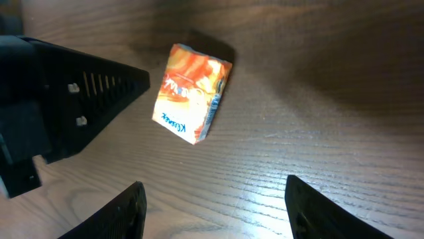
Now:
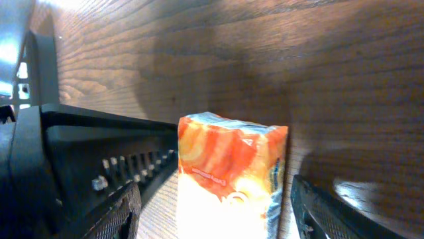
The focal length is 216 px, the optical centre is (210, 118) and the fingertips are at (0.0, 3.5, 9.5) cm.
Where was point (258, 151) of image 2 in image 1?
[215, 68]
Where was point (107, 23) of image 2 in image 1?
[97, 9]
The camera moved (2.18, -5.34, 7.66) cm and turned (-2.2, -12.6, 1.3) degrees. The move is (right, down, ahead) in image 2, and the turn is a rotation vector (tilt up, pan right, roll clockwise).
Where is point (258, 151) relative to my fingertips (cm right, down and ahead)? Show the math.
In image 1: (215, 68)
Lens distortion: small
Without the rotation = (215, 68) rotated by (2.2, 12.6, -1.3) degrees = (263, 57)
Parallax in y = 57 − 151 = -94 px
Pixels from centre = 57 − 118 = -61 px
Depth = (focal length × move down − pixels from centre × move ahead) ÷ parallax = (216 × (-5.34) − (-61) × 7.66) ÷ (-94) = (-1153.44 − (-467.26)) ÷ (-94) = -686.18 ÷ (-94) = 7.3 cm
Right of the camera = (x − centre x) × depth ÷ focal length = (258 − 210) × 7.3 ÷ 216 = 1.6 cm
Down from the camera = (y − centre y) × depth ÷ focal length = (151 − 118) × 7.3 ÷ 216 = 1.1 cm
From the fingertips = (right, down, depth) − fingertips = (1.6, 1.1, 7.3) − (0.0, 3.5, 9.5) = (1.6, -2.4, -2.2) cm
Would closing now pinch that exact spot? no
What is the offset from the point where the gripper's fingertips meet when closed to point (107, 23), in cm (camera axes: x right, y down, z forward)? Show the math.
In image 1: (97, 9)
Lens distortion: small
Without the rotation = (97, 9) rotated by (2.2, 12.6, -1.3) degrees = (148, 10)
Parallax in x = 148 − 107 = 41 px
Pixels from centre = 148 − 210 = -62 px
Depth = (focal length × move right − pixels from centre × move ahead) ÷ parallax = (216 × 2.18 − (-62) × 7.66) ÷ 41 = (470.88 − (-474.92)) ÷ 41 = 945.8 ÷ 41 = 23.1 cm
Right of the camera ≈ -11.1 cm
Down from the camera ≈ -10.3 cm
From the fingertips = (right, down, depth) − fingertips = (-11.1, -10.3, 23.1) − (0.0, 3.5, 9.5) = (-11.1, -13.8, 13.6) cm
Would closing now pinch that exact spot? no
